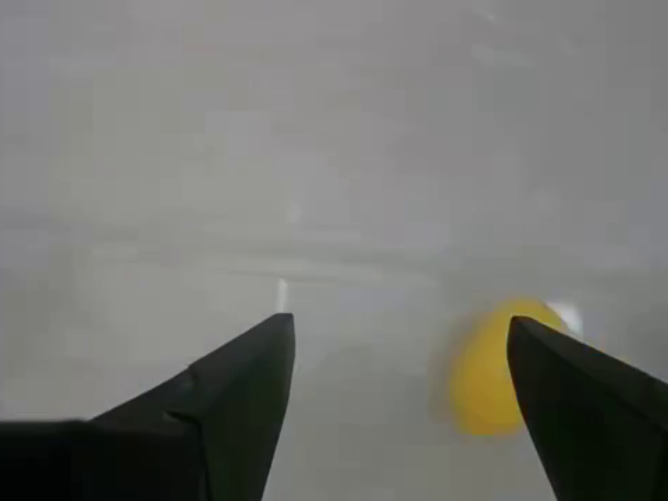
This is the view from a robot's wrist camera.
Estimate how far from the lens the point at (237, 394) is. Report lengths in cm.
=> 7.0 cm or so.
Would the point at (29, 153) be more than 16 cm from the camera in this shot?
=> Yep.
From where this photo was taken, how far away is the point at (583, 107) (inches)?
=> It's 10.6 in away.
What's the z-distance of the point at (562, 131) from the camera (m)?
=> Approximately 0.266 m.
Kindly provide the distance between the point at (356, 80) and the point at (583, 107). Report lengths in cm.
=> I get 14.1 cm.
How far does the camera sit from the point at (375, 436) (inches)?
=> Close to 9.1 in.
